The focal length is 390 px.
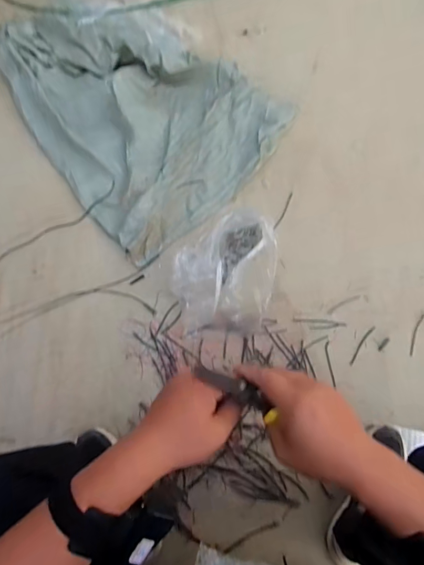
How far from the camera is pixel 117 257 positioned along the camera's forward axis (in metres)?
0.966

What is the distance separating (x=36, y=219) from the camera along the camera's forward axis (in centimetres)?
99.4

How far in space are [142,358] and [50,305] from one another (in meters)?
0.242

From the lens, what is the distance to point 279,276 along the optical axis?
960 millimetres

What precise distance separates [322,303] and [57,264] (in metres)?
0.638

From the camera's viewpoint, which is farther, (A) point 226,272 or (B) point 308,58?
(B) point 308,58

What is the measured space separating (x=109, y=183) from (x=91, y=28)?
1.767 feet

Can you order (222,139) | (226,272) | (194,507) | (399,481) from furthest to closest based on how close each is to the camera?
(222,139) → (226,272) → (194,507) → (399,481)

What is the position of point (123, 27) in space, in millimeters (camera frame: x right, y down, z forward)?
(-269, -775, 1192)

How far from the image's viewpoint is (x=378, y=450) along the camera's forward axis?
342 millimetres

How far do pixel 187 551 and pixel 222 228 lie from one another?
643 mm

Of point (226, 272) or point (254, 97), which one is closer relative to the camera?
point (226, 272)

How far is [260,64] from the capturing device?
3.862 feet

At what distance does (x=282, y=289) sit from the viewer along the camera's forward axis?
955 mm

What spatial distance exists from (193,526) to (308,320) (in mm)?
485

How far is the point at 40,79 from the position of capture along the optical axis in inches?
44.44

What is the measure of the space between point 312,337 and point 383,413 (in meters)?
0.216

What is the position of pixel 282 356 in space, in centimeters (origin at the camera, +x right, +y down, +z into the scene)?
(15.8, 16.7, 88.2)

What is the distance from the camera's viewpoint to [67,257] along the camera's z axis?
96.2cm

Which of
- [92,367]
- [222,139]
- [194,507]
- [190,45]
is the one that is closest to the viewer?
[194,507]

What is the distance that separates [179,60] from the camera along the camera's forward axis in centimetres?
110.8

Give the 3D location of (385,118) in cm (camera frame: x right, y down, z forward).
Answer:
(50.4, -47.7, 112.1)

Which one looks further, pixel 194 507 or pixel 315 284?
pixel 315 284
